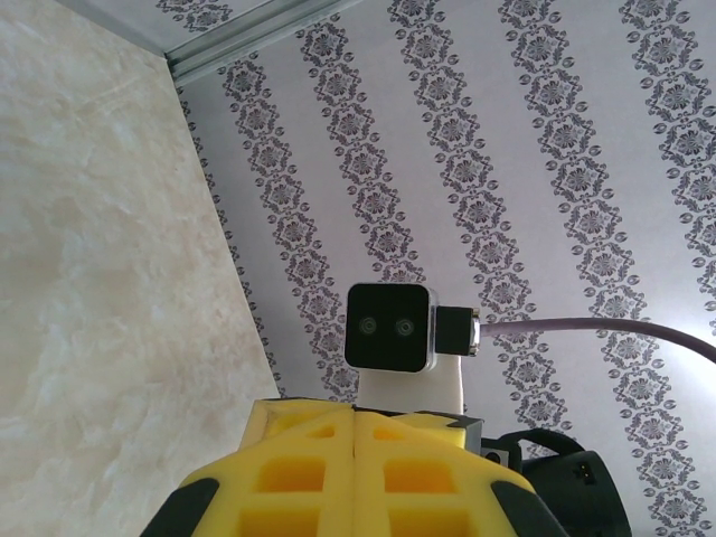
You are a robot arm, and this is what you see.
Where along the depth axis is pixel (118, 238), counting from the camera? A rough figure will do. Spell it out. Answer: Forty-one centimetres
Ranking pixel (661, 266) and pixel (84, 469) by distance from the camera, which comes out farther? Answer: Pixel (661, 266)
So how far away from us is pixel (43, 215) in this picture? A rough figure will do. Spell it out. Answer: Thirty-four centimetres
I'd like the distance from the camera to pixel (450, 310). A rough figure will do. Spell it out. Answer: Twenty-one centimetres
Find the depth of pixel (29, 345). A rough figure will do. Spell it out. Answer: Thirty centimetres
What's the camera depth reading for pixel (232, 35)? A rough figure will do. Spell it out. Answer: Sixty-three centimetres
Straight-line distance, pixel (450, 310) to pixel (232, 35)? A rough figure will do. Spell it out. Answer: Sixty centimetres
